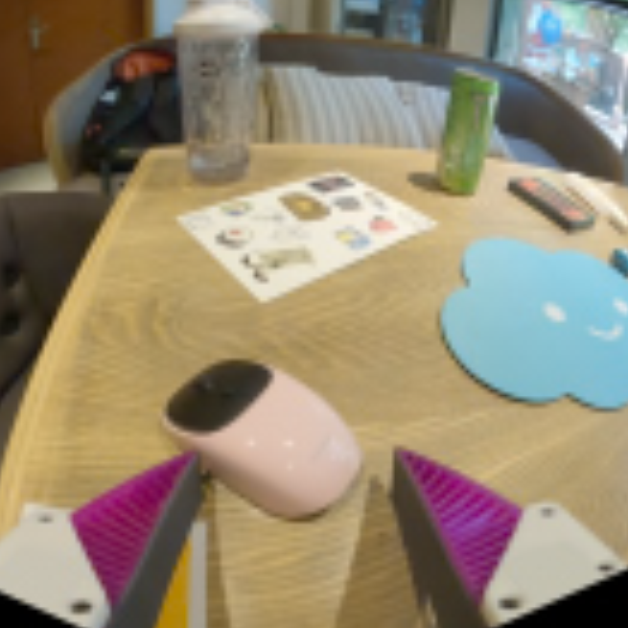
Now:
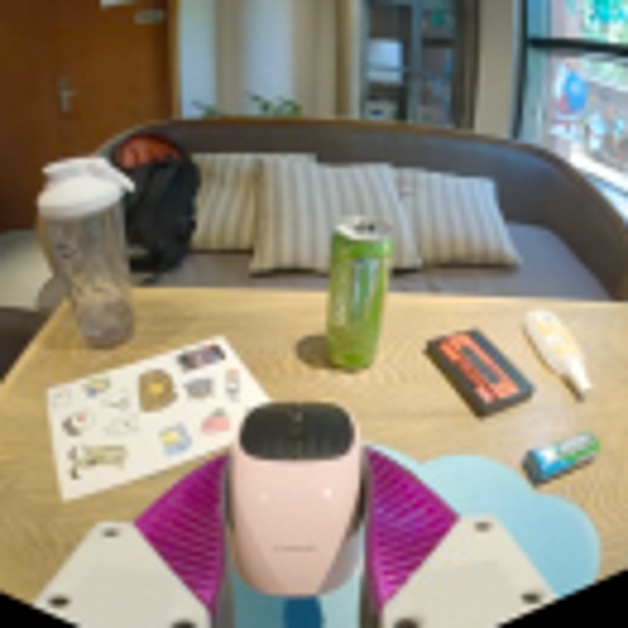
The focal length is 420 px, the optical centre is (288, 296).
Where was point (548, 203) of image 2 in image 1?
[532, 121]
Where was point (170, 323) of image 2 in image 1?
[279, 163]
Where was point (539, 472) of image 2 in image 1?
[627, 266]
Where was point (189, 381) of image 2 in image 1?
[333, 199]
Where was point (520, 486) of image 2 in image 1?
[617, 274]
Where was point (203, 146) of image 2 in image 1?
hidden
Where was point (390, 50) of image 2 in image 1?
out of view
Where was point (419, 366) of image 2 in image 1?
[507, 199]
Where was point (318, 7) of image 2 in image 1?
out of view
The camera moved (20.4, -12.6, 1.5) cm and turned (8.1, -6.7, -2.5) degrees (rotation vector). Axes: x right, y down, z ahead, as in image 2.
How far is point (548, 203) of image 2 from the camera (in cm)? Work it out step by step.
Match in image 1: (532, 121)
Lens distortion: too large to triangulate
Depth by eye: about 134.1 cm
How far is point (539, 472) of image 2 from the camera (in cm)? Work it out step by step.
Match in image 1: (627, 266)
Lens distortion: too large to triangulate
Depth by eye: about 29.7 cm
